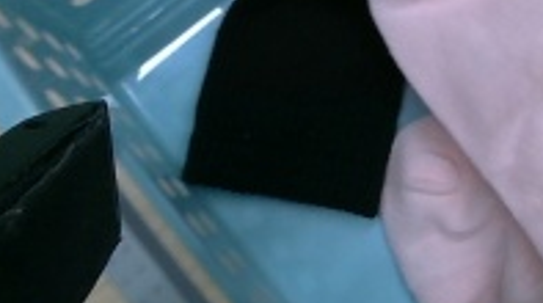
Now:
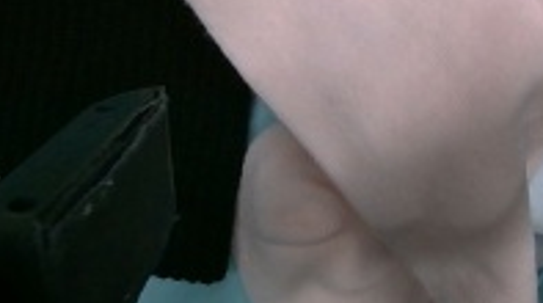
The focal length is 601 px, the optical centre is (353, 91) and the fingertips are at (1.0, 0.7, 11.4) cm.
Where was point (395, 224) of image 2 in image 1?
[497, 169]
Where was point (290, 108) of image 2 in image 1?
[434, 98]
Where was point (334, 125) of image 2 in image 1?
[461, 108]
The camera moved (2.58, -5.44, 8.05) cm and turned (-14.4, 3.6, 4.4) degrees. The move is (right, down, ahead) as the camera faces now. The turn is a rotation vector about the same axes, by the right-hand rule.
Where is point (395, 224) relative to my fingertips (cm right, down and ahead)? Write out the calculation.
Same point in image 1: (497, 169)
Lens distortion: small
Without the rotation = (497, 169) rotated by (14.4, -3.6, -4.4) degrees = (457, 7)
Shift in y = 7 - 224 = -217 px
Pixels from centre = 7 - 91 = -84 px
Depth = (focal length * move down - pixels from centre * move ahead) / shift = (601 * (-5.44) - (-84) * 8.05) / (-217) = (-3269.44 - (-676.2)) / (-217) = -2593.24 / (-217) = 12.0 cm
Right of the camera = (x - centre x) * depth / focal length = (395 - 353) * 12.0 / 601 = 0.8 cm
Down from the camera = (y - centre y) * depth / focal length = (224 - 91) * 12.0 / 601 = 2.7 cm
From the fingertips = (right, down, depth) - fingertips = (0.8, 2.7, 12.0) - (1.0, 0.7, 11.4) = (-0.2, 2.0, 0.6) cm
Between the fingers? no
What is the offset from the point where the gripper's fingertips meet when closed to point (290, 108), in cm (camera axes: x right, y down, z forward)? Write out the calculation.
Same point in image 1: (434, 98)
Lens distortion: small
Without the rotation = (434, 98) rotated by (14.4, -3.6, -4.4) degrees = (392, -60)
Shift in y = -60 - 108 = -168 px
Pixels from centre = -60 - 91 = -151 px
Depth = (focal length * move down - pixels from centre * move ahead) / shift = (601 * (-5.44) - (-151) * 8.05) / (-168) = (-3269.44 - (-1215.55)) / (-168) = -2053.89 / (-168) = 12.2 cm
Right of the camera = (x - centre x) * depth / focal length = (290 - 353) * 12.2 / 601 = -1.3 cm
Down from the camera = (y - centre y) * depth / focal length = (108 - 91) * 12.2 / 601 = 0.3 cm
From the fingertips = (right, down, depth) - fingertips = (-1.3, 0.3, 12.2) - (1.0, 0.7, 11.4) = (-2.3, -0.4, 0.8) cm
Between the fingers? maybe
